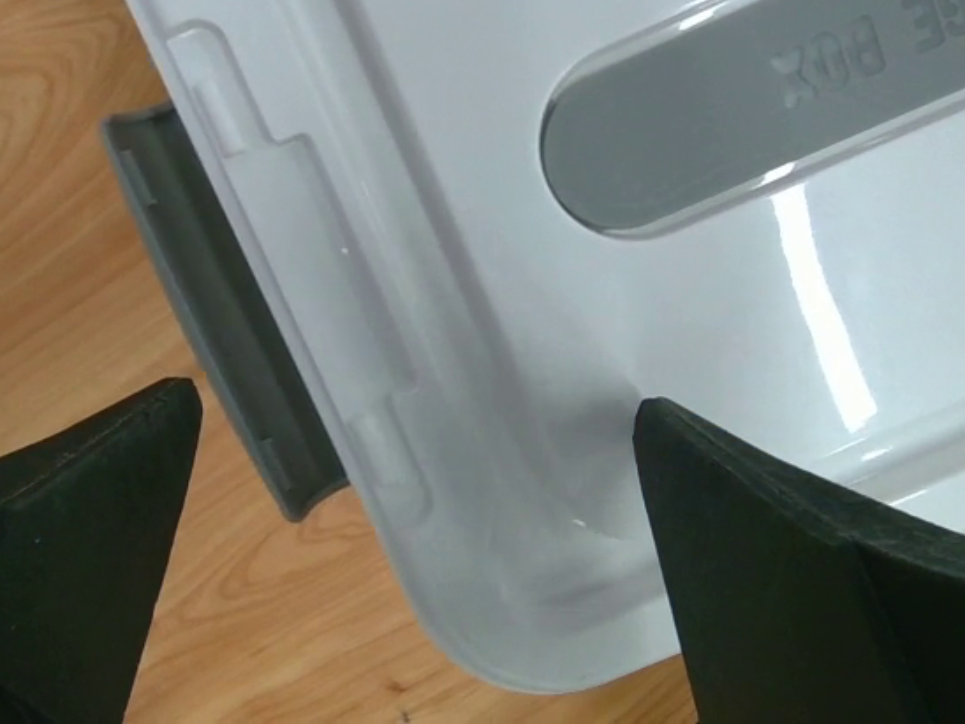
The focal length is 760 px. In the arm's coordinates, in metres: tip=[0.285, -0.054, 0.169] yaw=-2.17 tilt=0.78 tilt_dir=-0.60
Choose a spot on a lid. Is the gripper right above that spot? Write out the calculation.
Lid: at (685, 141)
Going straight down, the gripper lands at: (413, 403)
Gap right in the image ≈ 0.051 m
Gap up in the image ≈ 0.051 m
Image right, in the arm's axes = (cos(yaw), sin(yaw)) = (cos(-2.17), sin(-2.17)) = (-0.564, -0.826)
Image up, in the arm's axes = (-sin(yaw), cos(yaw)) = (0.826, -0.564)
Move = gap right · image right + gap up · image up = 0.051 · (-0.564, -0.826) + 0.051 · (0.826, -0.564) = (0.013, -0.071) m
Goal = tip + move = (0.285, -0.054) + (0.013, -0.071) = (0.298, -0.125) m
Distance to move = √(0.013² + (-0.071)²) = 0.072 m
Lined up (within 0.02 m)? 0.072 ≥ 0.02, so no
